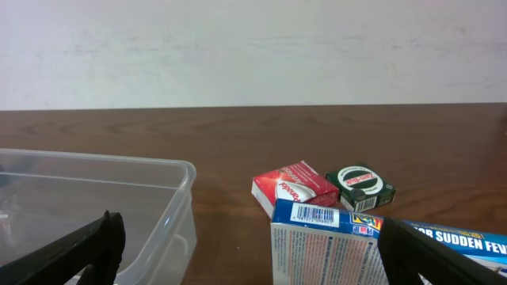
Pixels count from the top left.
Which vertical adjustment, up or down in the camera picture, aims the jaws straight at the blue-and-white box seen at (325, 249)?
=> down
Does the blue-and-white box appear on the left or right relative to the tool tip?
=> right
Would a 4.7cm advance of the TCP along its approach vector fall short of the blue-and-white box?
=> yes
